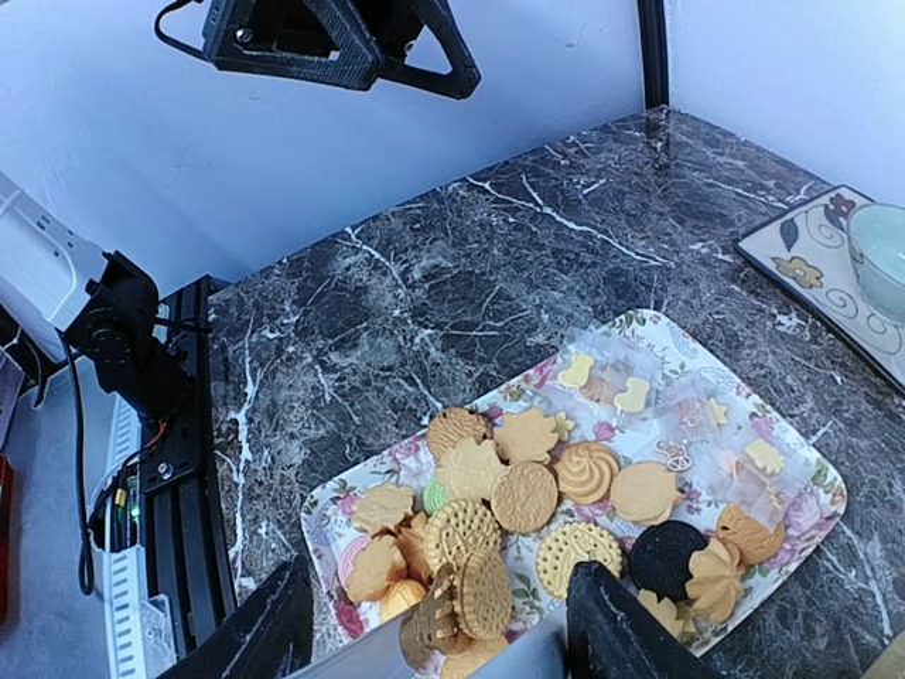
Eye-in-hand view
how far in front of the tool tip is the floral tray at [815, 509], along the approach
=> 9.1 cm
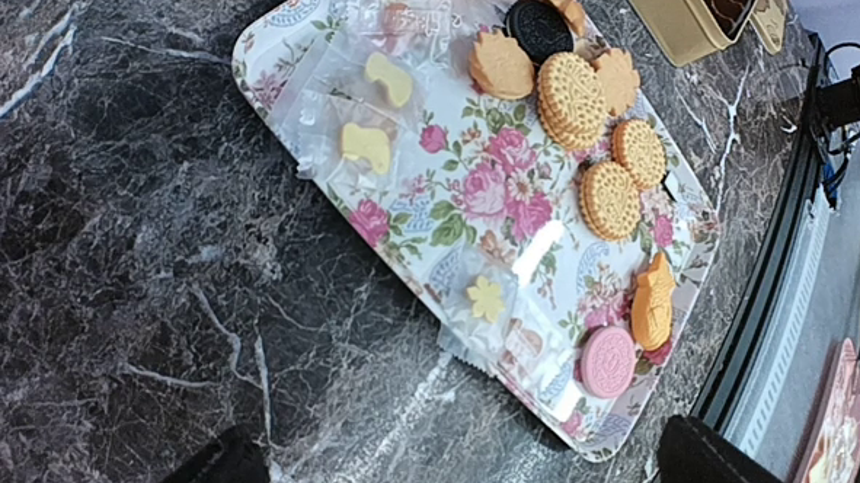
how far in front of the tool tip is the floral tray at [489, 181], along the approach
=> 17.6 cm
